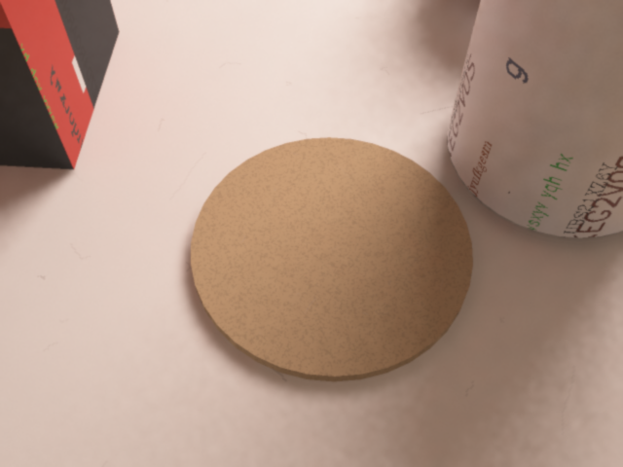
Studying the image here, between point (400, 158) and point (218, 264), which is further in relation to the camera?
point (400, 158)

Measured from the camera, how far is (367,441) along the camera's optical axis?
0.182m

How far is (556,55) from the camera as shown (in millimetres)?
165

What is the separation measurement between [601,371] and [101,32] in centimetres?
20.2

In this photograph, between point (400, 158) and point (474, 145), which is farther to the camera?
point (400, 158)

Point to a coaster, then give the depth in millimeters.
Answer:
[331, 259], 208 millimeters

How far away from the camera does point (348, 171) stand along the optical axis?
0.227 m

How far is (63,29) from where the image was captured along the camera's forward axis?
0.707 ft

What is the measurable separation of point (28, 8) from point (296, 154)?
9.2 cm

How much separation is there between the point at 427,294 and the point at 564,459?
0.057 m

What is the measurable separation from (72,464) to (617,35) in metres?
0.169

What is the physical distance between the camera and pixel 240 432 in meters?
0.183

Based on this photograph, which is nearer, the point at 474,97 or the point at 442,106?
the point at 474,97

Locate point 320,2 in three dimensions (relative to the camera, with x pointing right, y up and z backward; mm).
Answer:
(4, 95, -282)

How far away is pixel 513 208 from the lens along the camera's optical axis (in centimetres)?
21.1

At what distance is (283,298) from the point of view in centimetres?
20.1

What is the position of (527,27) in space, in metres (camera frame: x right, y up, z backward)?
(0.053, 0.050, -0.167)

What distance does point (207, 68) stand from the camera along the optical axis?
26.0 centimetres
